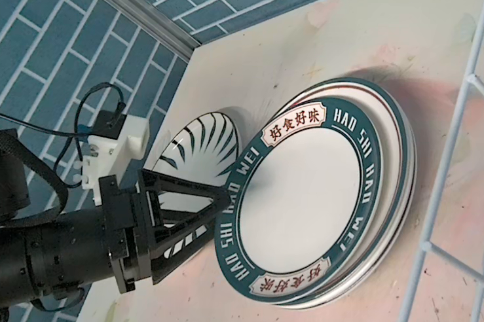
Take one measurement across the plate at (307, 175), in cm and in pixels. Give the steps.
True span ≈ 18.2 cm
Opposite edges: (272, 303), (331, 97)
Span in pixels = √((331 − 272)² + (303 − 97)²) = 214 px
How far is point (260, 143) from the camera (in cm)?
47.6
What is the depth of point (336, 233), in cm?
36.3
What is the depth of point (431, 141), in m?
0.369
